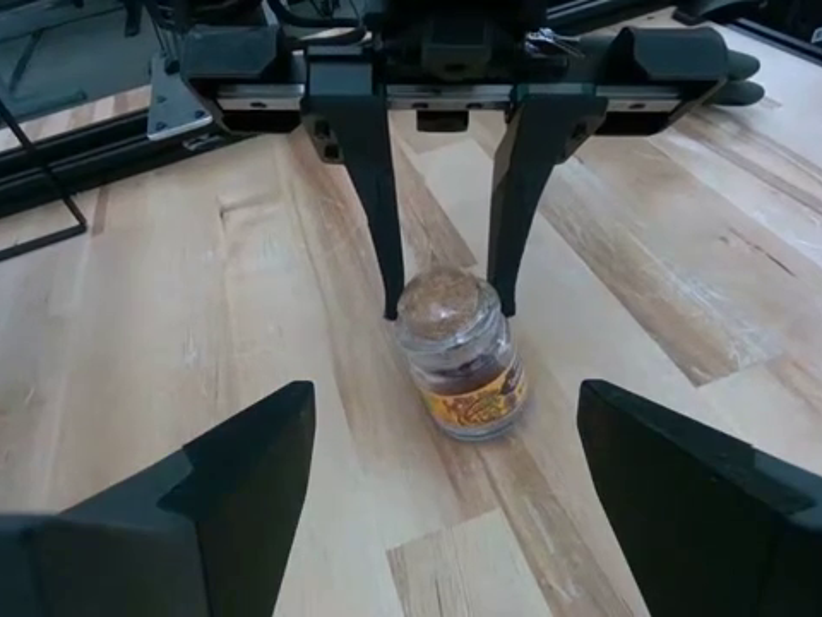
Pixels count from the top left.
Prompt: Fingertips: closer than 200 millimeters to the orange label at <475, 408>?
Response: yes

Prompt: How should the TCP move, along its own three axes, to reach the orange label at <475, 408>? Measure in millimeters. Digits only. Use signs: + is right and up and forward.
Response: 16, -47, 84

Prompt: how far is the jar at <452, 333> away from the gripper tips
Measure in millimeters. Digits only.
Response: 82

